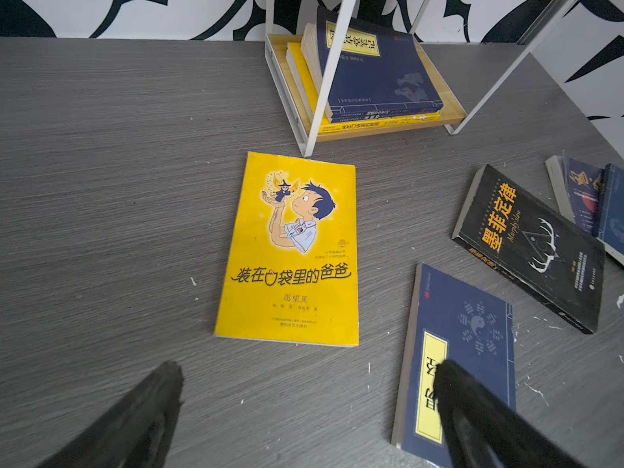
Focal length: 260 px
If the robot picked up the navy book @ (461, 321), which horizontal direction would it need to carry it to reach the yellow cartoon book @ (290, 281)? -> Left
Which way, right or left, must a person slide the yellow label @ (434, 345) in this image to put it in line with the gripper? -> Left
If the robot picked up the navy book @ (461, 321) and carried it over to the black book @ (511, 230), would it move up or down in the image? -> Up
